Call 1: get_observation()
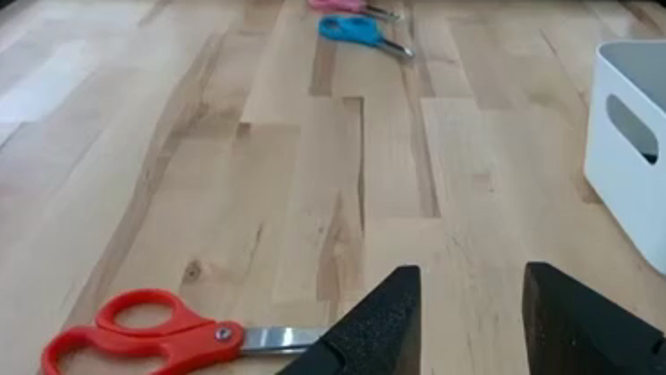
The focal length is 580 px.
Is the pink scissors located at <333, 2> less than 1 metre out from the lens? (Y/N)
Y.
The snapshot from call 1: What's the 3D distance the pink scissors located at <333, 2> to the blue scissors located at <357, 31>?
0.092 metres.
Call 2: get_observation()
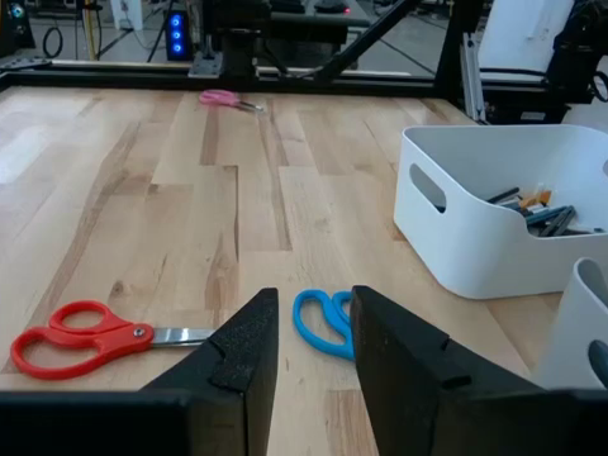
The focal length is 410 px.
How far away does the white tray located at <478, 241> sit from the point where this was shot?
0.272 metres.
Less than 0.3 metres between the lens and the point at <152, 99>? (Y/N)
N.
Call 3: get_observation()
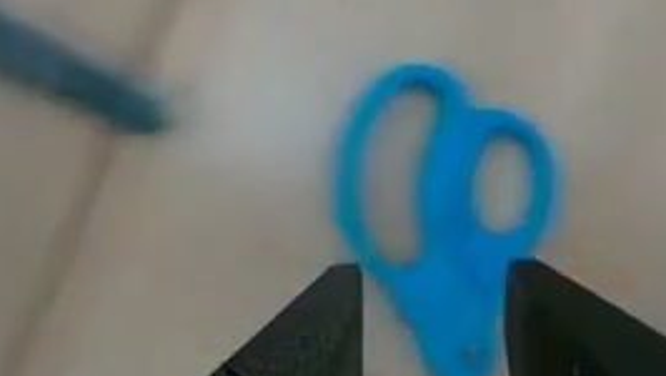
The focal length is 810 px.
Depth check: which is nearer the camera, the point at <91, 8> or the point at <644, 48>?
The point at <91, 8>.
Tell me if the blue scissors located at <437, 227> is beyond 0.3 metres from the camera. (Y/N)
N.
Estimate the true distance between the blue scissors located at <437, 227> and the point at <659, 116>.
0.073 metres.
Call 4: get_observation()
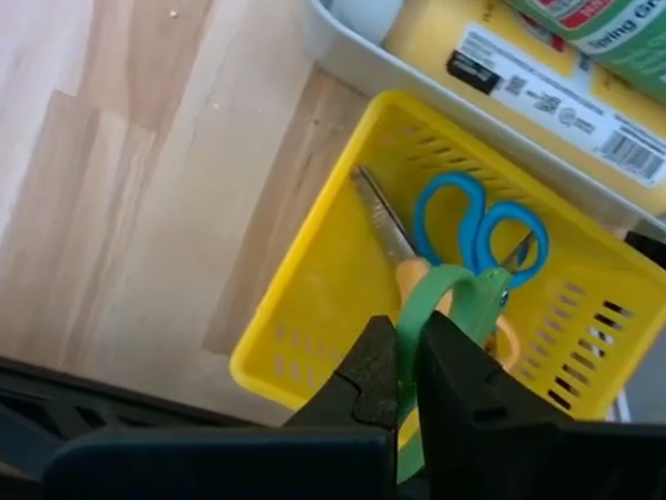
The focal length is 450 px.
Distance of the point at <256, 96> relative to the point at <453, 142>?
0.085 metres.
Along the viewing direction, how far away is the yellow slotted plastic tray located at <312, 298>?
0.208 metres.
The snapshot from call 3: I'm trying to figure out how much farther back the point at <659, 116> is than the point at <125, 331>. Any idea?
0.036 metres.
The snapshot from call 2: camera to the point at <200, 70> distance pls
0.694 metres.
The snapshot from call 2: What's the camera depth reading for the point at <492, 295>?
0.296 metres.
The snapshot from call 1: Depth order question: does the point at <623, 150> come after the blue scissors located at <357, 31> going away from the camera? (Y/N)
N.
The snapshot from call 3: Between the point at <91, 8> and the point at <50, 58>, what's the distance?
0.014 metres.
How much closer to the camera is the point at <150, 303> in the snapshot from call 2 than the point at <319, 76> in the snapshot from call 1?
0.224 metres.
